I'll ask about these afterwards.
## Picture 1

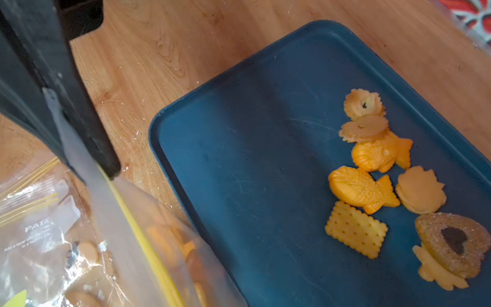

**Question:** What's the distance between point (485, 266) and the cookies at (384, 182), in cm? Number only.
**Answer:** 10.3

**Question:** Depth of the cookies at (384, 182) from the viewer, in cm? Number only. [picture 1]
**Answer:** 28.3

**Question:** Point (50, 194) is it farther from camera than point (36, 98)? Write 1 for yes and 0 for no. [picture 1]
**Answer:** 1

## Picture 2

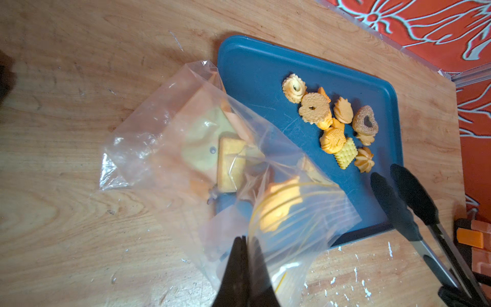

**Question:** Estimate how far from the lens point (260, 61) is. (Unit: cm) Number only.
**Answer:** 24.0

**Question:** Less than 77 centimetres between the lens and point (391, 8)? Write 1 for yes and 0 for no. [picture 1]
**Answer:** 1

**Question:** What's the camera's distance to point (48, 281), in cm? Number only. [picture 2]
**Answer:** 14.0

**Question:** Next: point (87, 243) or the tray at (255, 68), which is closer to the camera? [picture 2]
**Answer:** point (87, 243)

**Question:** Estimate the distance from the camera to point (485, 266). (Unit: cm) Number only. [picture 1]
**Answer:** 27.3

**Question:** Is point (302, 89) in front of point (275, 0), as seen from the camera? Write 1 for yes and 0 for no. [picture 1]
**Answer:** 1

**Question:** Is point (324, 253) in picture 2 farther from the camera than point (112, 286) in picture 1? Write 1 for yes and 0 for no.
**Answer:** 1

